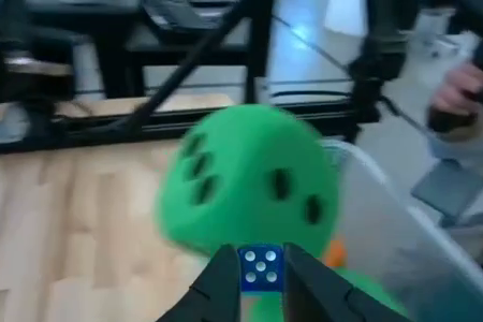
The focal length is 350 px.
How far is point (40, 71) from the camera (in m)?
0.291
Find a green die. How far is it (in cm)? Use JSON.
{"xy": [250, 188], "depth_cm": 15.9}
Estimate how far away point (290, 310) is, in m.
0.088
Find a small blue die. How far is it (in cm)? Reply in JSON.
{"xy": [262, 257], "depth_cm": 10.0}
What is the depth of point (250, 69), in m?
0.590
